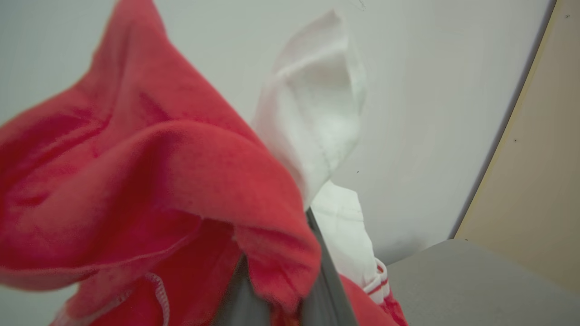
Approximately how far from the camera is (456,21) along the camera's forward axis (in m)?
0.39

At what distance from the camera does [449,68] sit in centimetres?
42.4

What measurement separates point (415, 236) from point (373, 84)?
480 mm

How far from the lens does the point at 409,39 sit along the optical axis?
356mm

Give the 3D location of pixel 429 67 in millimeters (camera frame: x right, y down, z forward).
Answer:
(259, -209, 400)

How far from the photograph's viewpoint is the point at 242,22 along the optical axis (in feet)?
0.82

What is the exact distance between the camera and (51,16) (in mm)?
179

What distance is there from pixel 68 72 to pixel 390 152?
484mm

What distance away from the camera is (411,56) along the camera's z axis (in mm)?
372

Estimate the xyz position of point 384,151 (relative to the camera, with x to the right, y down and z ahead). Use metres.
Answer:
(0.189, -0.057, 0.435)

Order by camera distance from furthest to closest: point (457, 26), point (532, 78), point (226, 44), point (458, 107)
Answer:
point (532, 78) → point (458, 107) → point (457, 26) → point (226, 44)

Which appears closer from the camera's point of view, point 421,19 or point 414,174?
point 421,19

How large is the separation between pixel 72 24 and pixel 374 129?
0.42 meters

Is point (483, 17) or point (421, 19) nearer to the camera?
point (421, 19)

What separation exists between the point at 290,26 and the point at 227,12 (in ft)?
0.26

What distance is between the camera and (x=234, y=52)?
25.8cm

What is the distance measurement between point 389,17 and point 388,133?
187mm

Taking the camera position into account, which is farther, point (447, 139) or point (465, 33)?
point (447, 139)

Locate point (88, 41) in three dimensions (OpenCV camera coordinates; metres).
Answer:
(-0.190, -0.131, 0.198)

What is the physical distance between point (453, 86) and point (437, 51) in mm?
100

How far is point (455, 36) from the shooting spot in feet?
1.31

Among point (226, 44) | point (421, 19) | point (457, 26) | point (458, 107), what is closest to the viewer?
point (226, 44)

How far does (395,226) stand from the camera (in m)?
0.55
